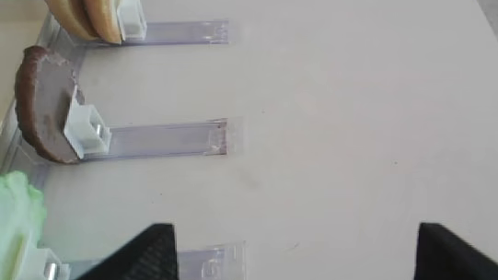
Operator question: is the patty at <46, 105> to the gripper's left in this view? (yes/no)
yes
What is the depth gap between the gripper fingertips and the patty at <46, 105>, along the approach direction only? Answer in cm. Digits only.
18.2
